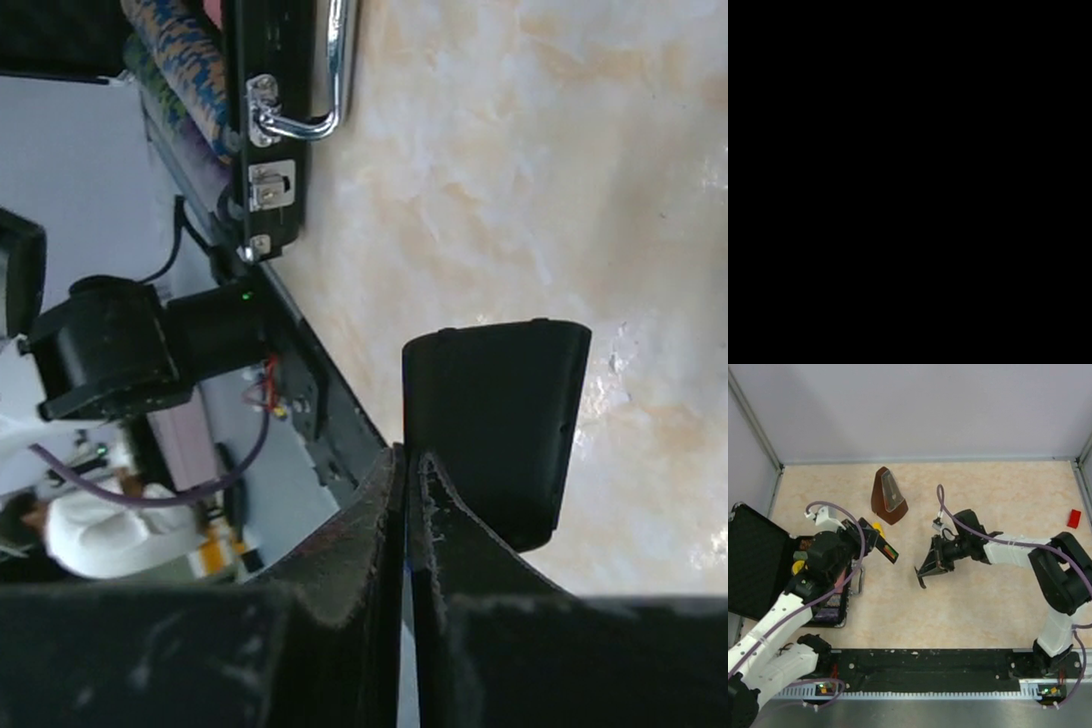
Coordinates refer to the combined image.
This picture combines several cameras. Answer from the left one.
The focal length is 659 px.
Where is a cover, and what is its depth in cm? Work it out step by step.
Position in the image: (496, 426)
Edges: (406, 414), (572, 441)
Apparent size = √((572 − 406)² + (441 − 414)²) = 168 px
Real size ≈ 3.9 cm
Distance from the camera = focal length × real size / apparent size = 659 × 3.9 / 168 = 15.3 cm
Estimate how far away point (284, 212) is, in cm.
36.0
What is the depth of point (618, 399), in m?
0.205
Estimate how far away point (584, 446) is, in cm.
22.7
